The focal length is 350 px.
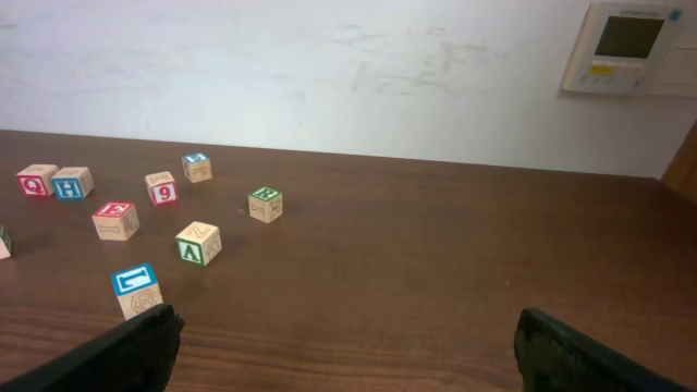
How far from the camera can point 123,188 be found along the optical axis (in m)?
0.475

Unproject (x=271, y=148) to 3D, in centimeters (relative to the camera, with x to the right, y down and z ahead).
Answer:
(-13.1, -8.2, 63.0)

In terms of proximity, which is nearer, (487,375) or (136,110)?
(487,375)

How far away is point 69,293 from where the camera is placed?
0.314 meters

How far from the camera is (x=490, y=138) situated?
606 mm

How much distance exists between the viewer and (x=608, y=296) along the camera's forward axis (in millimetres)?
358

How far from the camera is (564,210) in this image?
50.9 cm

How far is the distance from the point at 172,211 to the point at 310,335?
0.832 feet

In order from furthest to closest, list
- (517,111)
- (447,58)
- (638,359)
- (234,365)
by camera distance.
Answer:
(517,111) > (447,58) > (638,359) > (234,365)

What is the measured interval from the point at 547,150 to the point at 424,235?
339mm

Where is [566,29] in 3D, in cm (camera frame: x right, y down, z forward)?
(32.5, -24.2, 51.3)

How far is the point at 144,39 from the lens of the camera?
54.3 centimetres

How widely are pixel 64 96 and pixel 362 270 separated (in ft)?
1.944

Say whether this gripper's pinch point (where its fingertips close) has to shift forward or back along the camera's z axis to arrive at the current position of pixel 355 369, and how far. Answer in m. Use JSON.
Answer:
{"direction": "forward", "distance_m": 0.175}

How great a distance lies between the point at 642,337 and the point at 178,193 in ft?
1.758

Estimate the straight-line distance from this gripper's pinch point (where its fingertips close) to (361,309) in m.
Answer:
0.237

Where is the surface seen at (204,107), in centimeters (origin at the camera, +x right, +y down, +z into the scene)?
(-23.8, -14.8, 59.5)

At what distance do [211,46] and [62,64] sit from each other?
0.251 meters

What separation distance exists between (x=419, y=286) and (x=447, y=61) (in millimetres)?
364

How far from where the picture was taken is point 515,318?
0.325 metres

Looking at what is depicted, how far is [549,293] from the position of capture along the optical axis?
0.357 m

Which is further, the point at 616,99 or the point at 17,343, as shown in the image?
the point at 616,99

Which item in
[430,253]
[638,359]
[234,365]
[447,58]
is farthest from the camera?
[447,58]

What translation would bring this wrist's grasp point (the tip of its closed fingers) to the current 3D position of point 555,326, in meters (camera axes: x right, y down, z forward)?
(0.048, -0.005, -0.016)

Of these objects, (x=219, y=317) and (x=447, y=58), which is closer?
(x=219, y=317)

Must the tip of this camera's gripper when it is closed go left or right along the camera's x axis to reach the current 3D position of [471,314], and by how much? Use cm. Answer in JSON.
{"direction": "right", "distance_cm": 11.7}

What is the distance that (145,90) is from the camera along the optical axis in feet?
1.914
